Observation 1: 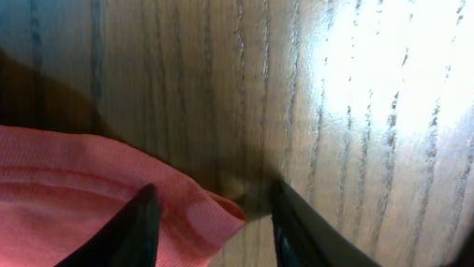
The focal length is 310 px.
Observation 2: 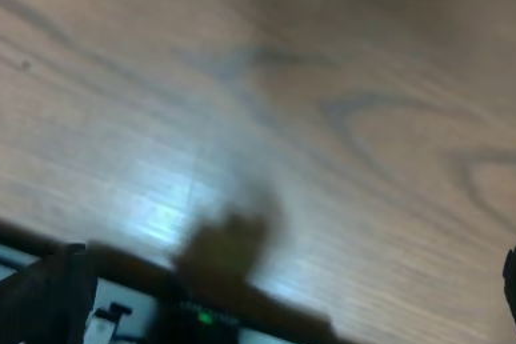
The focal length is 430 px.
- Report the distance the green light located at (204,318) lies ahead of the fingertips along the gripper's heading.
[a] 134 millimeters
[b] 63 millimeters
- a
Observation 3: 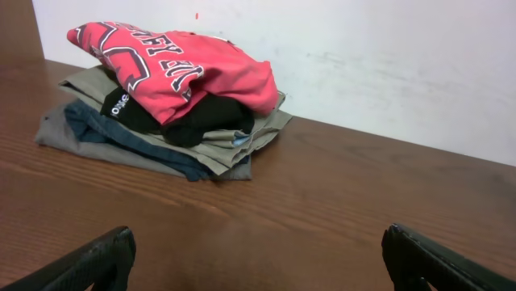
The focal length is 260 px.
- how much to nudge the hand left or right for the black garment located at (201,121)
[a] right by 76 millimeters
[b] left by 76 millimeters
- b
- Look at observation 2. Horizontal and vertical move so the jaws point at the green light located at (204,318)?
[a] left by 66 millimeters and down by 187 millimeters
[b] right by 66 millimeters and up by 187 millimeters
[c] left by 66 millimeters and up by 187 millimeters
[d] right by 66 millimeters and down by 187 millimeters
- a
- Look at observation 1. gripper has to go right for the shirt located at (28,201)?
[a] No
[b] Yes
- a
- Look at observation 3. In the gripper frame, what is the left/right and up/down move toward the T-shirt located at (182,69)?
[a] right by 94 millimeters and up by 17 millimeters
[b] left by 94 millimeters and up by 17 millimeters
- b
